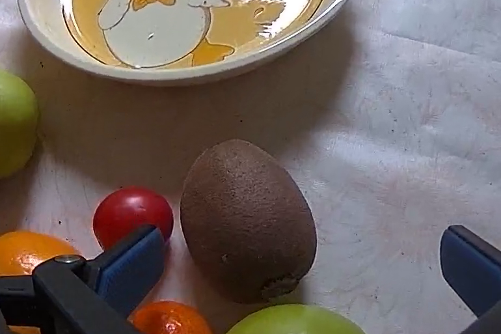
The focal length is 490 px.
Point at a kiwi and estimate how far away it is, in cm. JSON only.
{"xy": [246, 220], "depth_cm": 17.4}
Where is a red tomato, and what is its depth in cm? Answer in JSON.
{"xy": [130, 208], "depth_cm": 18.5}
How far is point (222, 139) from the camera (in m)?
0.230
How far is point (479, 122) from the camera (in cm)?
23.8
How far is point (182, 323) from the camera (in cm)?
15.8
